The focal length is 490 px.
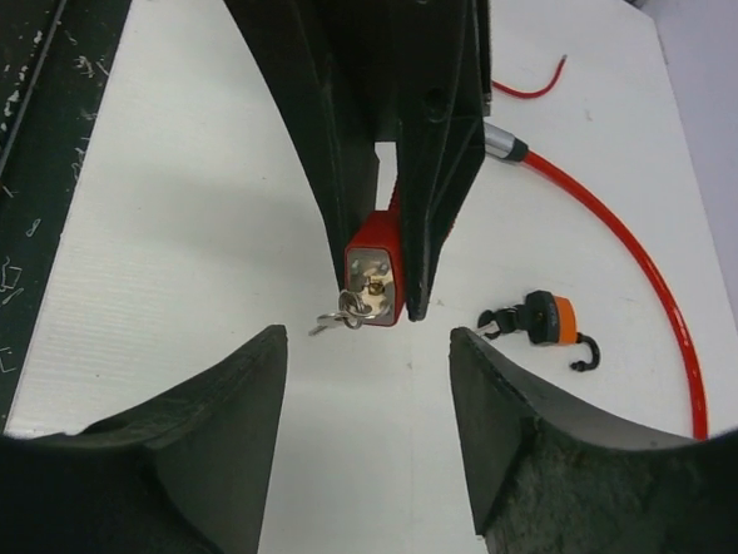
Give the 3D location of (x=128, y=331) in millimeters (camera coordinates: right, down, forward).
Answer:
(-141, 32, 285)

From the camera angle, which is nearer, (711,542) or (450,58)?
(711,542)

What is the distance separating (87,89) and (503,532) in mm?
372

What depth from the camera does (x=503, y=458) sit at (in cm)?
8.6

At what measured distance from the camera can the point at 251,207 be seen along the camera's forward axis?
0.348 metres

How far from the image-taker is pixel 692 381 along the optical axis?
50.3cm

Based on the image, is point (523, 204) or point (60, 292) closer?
point (60, 292)

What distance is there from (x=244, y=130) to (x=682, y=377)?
19.33 inches

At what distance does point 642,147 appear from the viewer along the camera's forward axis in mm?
628

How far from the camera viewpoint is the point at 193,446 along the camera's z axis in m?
0.071

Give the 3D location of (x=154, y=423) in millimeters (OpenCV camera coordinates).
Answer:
(-34, 23, 76)

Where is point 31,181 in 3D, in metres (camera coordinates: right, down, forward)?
(-0.210, -0.060, 0.303)

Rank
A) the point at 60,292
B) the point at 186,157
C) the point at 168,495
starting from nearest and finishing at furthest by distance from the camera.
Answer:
the point at 168,495 → the point at 60,292 → the point at 186,157

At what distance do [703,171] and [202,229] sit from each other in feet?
2.189

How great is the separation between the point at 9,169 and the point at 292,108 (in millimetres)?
244

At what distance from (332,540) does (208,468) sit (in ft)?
0.838

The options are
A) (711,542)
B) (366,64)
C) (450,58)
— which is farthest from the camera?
(366,64)

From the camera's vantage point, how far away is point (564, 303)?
428 mm

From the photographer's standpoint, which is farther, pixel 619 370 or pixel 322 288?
pixel 619 370

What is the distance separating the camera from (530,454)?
0.071 m

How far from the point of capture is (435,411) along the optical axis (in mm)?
359

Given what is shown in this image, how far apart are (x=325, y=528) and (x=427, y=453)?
8.9 centimetres

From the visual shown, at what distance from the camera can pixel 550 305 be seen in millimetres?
417
